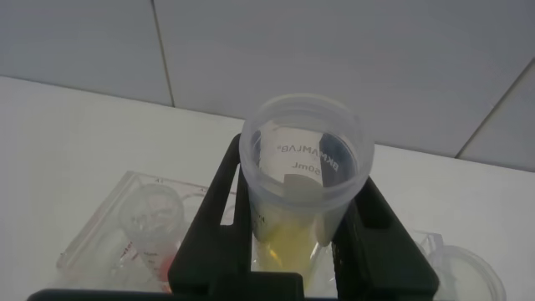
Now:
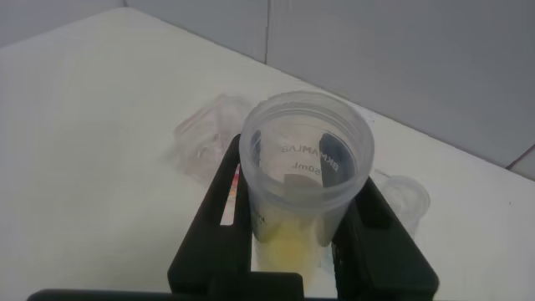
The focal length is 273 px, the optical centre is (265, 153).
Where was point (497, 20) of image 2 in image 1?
[427, 16]
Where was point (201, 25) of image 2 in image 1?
[80, 76]
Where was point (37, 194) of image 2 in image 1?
out of view
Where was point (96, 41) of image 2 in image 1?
out of view
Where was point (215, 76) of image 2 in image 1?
[116, 138]
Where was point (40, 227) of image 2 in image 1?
out of view
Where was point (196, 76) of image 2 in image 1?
[88, 144]
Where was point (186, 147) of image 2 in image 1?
[99, 257]
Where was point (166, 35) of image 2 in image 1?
[31, 97]
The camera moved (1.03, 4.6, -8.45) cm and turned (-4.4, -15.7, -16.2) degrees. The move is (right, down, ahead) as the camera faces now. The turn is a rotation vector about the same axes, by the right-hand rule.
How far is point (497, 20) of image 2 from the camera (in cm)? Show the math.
In image 1: (427, 16)
Lens distortion: small
With the camera's turn undone = (427, 16) rotated by (4.4, 15.7, 16.2) degrees = (613, 27)
Disparity in x = 613 - 497 = 116 px
Pixels from centre = 613 - 265 = 348 px
Depth = (focal length * move right - pixels from centre * move ahead) / disparity = (273 * 1.03 - 348 * (-8.45)) / 116 = (281.19 - (-2940.6)) / 116 = 3221.79 / 116 = 27.8 cm
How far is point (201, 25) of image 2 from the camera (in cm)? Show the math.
In image 1: (80, 76)
Lens distortion: small
With the camera's turn undone = (80, 76) rotated by (4.4, 15.7, 16.2) degrees = (197, 29)
Disparity in x = 197 - 201 = -4 px, too small to triangulate
Depth ≈ 52.7 cm
